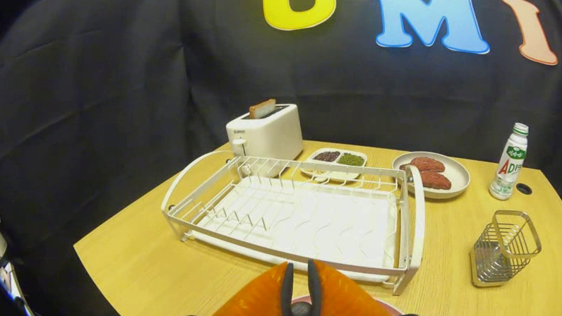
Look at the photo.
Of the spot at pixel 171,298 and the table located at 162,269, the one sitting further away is the table located at 162,269.
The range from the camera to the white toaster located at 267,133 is 54.3 cm.
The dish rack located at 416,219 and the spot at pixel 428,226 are 17.9 cm apart.
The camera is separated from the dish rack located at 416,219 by 22.3 cm.
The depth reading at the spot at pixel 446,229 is 32.3 cm.
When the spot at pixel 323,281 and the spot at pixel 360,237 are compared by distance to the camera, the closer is the spot at pixel 323,281.
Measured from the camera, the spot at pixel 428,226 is 34.6 cm away.
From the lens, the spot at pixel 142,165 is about 82.0 cm away.
